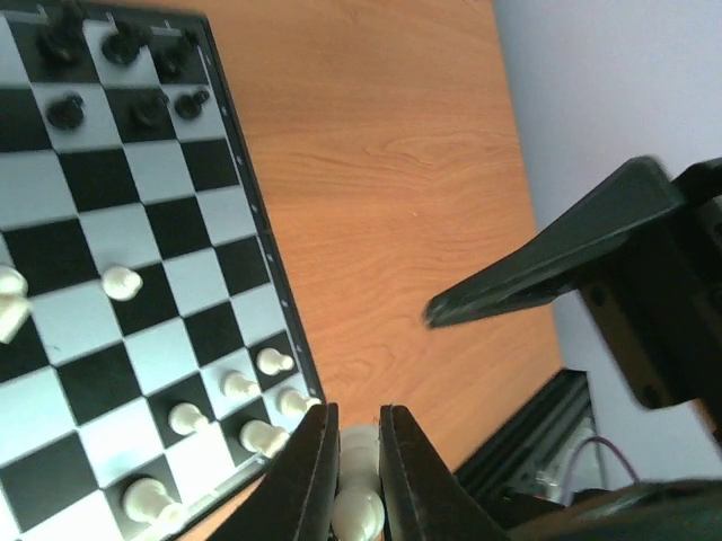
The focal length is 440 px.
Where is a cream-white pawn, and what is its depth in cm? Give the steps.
Pixel: (121, 282)
Edges: (116, 299), (126, 269)
Size in the image = √((126 - 116)² + (299 - 269)²) = 32 px
True size ≈ 1.5 cm
Depth = focal length · true size / size in the image = 440 · 1.5 / 32 = 20.6 cm
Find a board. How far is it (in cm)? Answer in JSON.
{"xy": [161, 202], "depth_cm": 24.2}
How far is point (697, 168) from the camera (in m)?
0.13
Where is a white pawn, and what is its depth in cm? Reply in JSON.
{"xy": [272, 361], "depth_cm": 27.1}
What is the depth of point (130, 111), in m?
0.23
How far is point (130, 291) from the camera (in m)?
0.22
